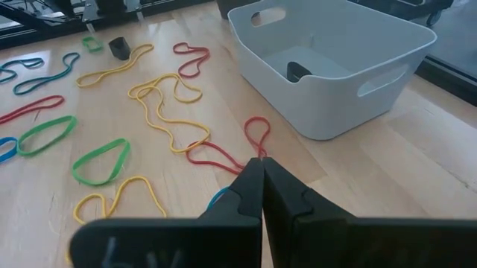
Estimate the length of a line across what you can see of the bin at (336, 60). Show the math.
Real size ~ 19.3 cm
Opposite edges: (241, 70), (415, 70)
Size in the image = 415 - 241 = 174 px
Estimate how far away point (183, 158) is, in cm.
24.9
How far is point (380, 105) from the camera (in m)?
0.246
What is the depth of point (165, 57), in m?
0.410
